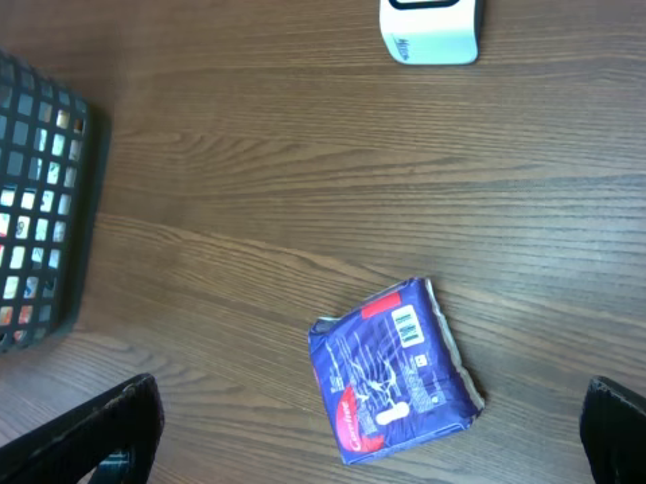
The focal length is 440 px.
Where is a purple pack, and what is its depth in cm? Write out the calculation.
Location: (401, 397)
Opposite edges: (359, 309), (419, 444)
Size in pixels = sqrt((419 - 359)^2 + (444 - 309)^2) = 148 px
True size ≈ 12.0 cm
Depth = focal length * true size / size in pixels = 440 * 12.0 / 148 = 35.7 cm
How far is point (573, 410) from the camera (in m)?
0.36
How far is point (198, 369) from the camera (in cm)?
51.8
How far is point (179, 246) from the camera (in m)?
0.55
